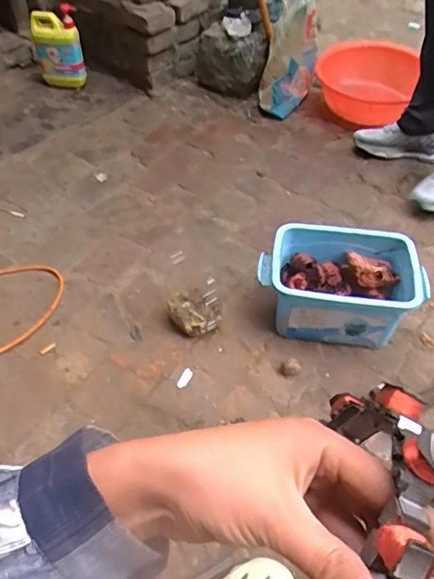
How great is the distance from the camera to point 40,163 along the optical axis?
4.609 ft

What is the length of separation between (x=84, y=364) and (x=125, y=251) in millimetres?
306

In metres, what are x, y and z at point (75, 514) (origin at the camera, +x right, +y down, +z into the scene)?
(-0.068, 0.108, 0.238)

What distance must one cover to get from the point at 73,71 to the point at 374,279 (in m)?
1.17

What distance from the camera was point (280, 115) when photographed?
156.3cm

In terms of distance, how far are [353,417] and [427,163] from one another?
1.16m

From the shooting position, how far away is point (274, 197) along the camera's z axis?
51.35 inches

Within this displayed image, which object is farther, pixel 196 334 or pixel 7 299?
pixel 7 299

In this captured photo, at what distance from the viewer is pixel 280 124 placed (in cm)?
151.9

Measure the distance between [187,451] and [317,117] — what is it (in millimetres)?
1416

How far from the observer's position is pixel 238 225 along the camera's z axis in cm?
123.9

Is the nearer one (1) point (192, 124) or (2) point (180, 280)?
(2) point (180, 280)

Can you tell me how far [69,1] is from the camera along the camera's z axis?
1.50 meters

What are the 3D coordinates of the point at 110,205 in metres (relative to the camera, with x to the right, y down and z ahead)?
(-0.273, -0.215, 1.292)

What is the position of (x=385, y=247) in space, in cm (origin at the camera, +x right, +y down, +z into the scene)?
(31.6, -7.9, 96.0)

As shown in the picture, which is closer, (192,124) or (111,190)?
(111,190)

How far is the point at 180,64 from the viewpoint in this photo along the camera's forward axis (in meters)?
1.59

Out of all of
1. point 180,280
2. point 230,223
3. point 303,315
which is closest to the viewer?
point 303,315

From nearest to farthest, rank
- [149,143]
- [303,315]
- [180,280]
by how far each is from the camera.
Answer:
[303,315] < [180,280] < [149,143]

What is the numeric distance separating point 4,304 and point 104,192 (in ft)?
1.35

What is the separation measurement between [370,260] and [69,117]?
105.3 centimetres

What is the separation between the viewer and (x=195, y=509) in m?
0.23

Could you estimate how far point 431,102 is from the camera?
125.0 centimetres
